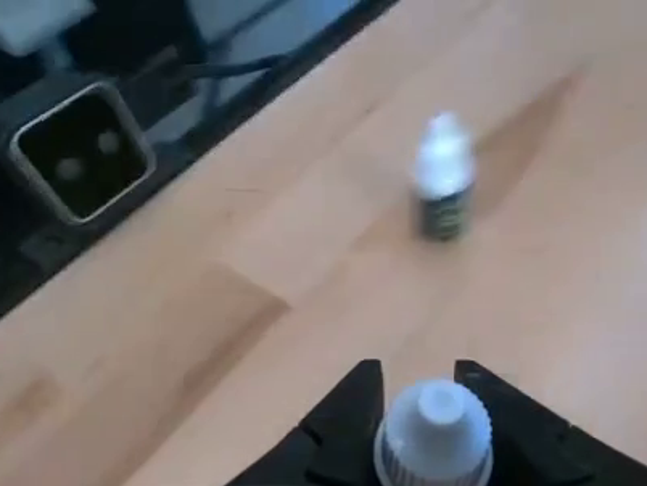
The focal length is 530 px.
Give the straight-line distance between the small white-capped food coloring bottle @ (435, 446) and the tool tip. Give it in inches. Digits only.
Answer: 1.5
